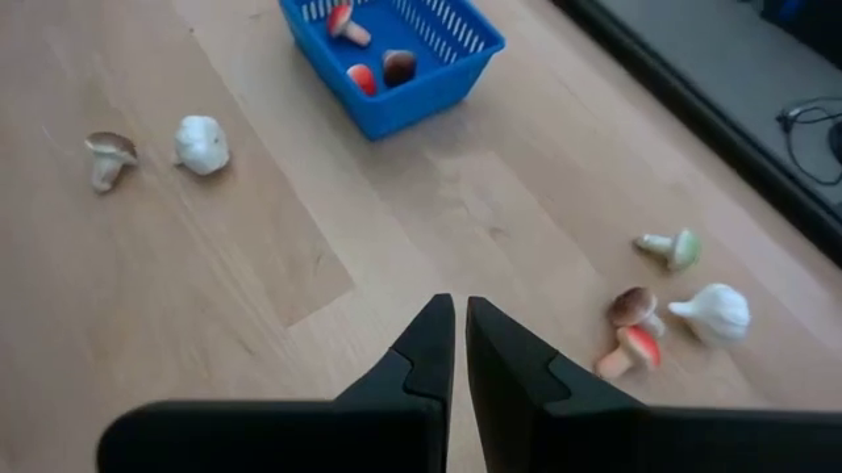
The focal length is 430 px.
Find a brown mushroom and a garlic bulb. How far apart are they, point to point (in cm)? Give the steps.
Brown mushroom: pixel (633, 308), depth ≈ 26.1 cm
Garlic bulb: pixel (715, 313), depth ≈ 25.2 cm
Gap across the image ≈ 4.5 cm
Depth gap = 26.1 - 25.2 = 0.9 cm
Total distance = √(gap across the image² + depth gap²) = √(4.5² + 0.9²) = 4.6 cm
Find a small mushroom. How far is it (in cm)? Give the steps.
Location: (638, 352)
Opposite edges: (620, 329), (629, 369)
Apparent size = √((629 - 620)² + (369 - 329)²) = 41 px
Physical size ≈ 2.4 cm
Distance from the camera = focal length · physical size / apparent size = 430 · 2.4 / 41 = 25.2 cm
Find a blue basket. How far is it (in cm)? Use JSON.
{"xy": [440, 28], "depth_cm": 32.9}
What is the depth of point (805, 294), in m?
0.291
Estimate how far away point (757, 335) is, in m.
0.275
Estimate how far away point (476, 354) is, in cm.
9.1
